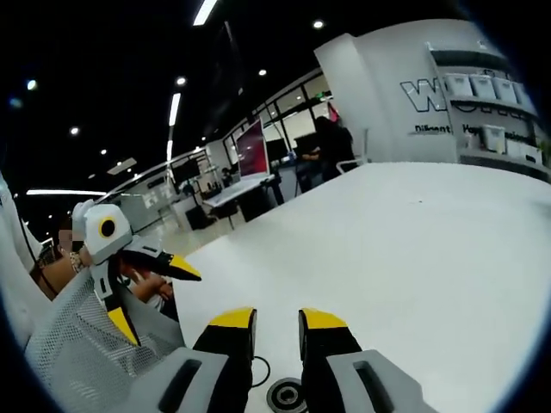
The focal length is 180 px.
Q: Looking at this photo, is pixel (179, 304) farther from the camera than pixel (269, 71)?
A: No.
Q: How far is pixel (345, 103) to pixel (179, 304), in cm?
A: 250.6 centimetres.
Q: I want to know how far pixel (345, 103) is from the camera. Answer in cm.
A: 186.1 centimetres.
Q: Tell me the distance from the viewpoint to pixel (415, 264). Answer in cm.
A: 21.4 centimetres.
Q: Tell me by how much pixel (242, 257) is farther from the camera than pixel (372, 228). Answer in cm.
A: 6.0 centimetres.
